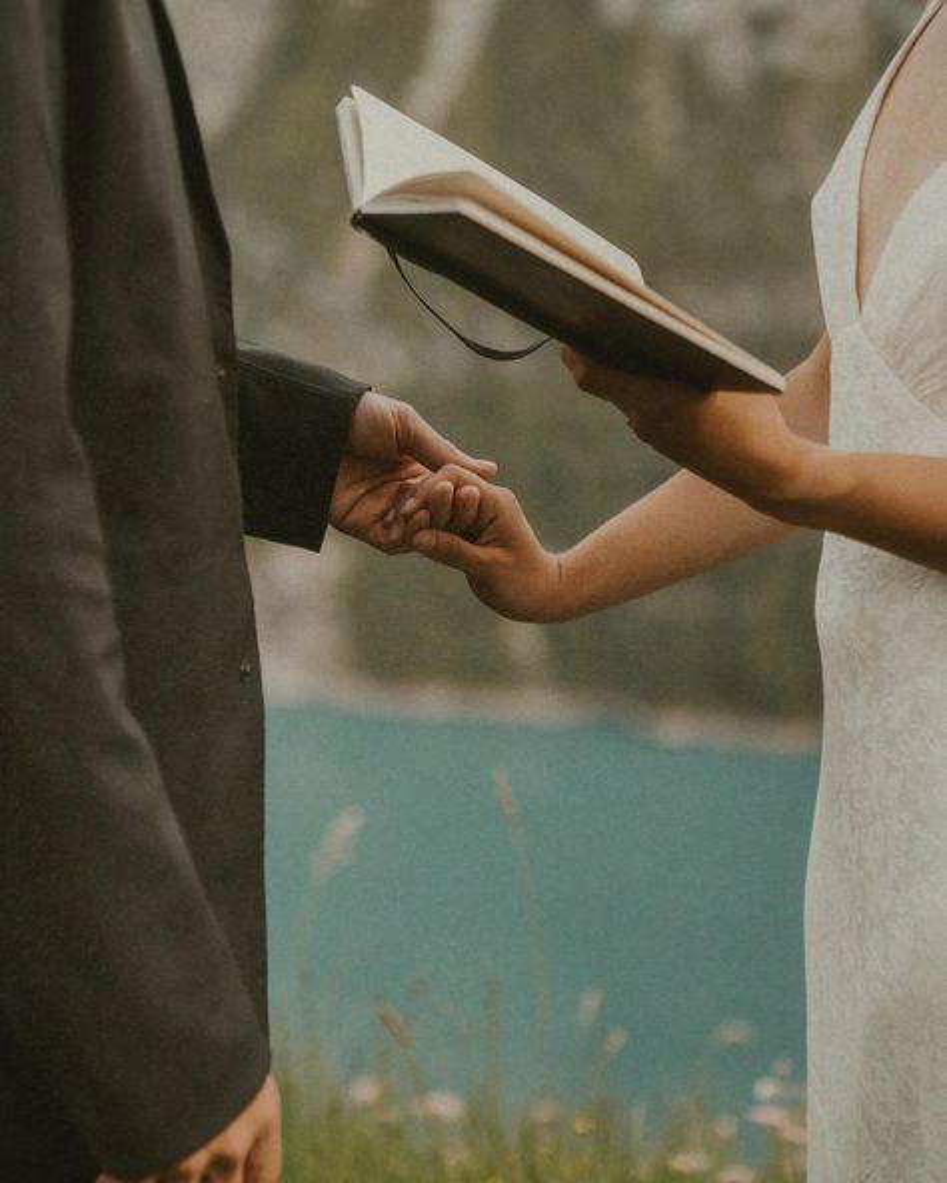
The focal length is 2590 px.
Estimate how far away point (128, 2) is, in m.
1.049
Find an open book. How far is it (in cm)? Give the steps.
Pixel: (522, 254)
Endpoints: (338, 122), (778, 390)
Size in the image = √((778 - 338)² + (390 - 122)²) = 515 px
Real size ≈ 21.0 cm
Depth = focal length × real size / size in the image = 2590 × 21.0 / 515 = 105.6 cm
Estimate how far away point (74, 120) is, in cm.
104.1
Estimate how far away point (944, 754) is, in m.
1.207
